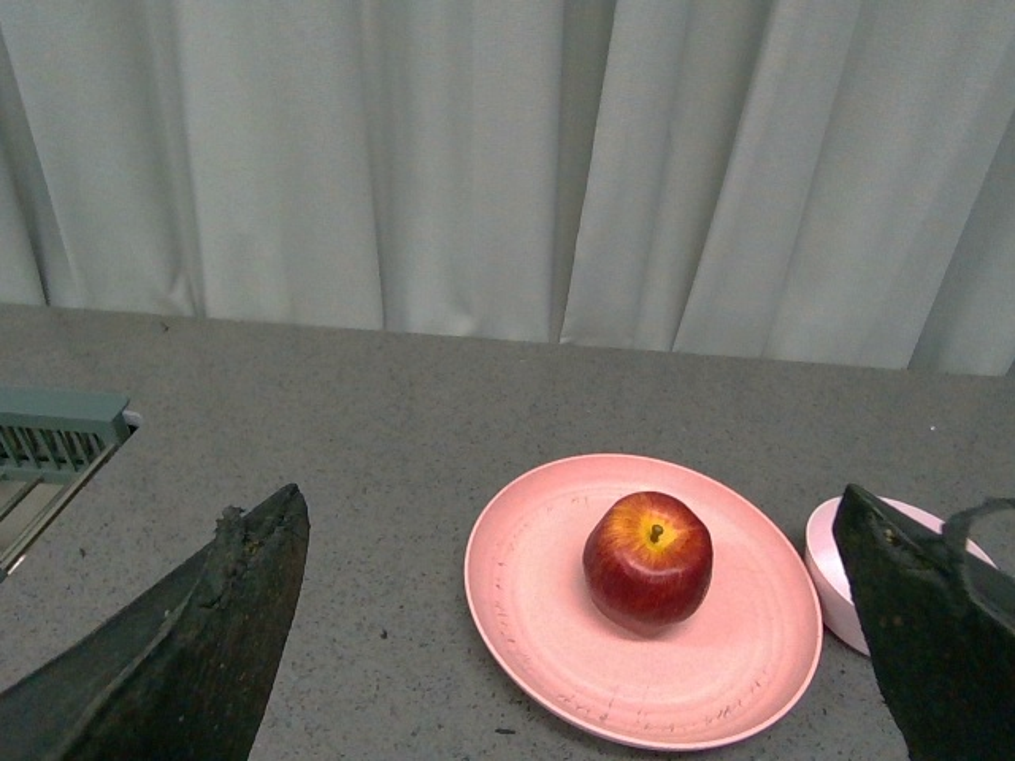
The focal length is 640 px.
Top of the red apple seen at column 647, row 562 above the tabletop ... 7.9 cm
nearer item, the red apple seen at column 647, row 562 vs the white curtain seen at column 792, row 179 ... The red apple
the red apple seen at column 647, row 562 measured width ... 7.6 cm
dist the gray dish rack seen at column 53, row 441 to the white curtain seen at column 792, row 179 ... 74.5 cm
